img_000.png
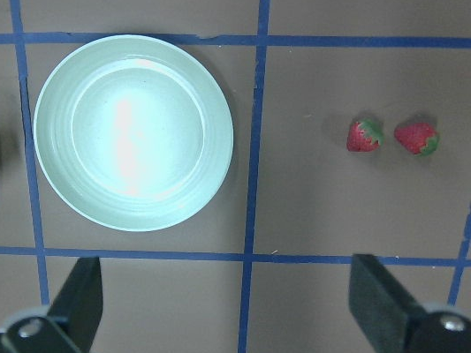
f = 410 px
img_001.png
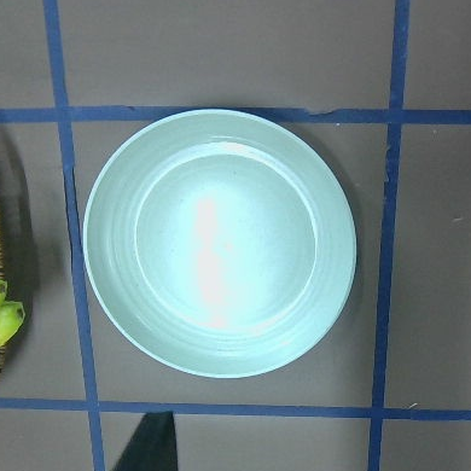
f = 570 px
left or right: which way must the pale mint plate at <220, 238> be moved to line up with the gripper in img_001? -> Right
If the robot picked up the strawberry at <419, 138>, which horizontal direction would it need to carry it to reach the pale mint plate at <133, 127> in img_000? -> Left
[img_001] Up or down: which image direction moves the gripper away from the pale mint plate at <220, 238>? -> Down
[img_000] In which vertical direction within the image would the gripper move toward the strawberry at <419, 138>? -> Up
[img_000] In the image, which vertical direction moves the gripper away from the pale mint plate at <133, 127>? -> Down
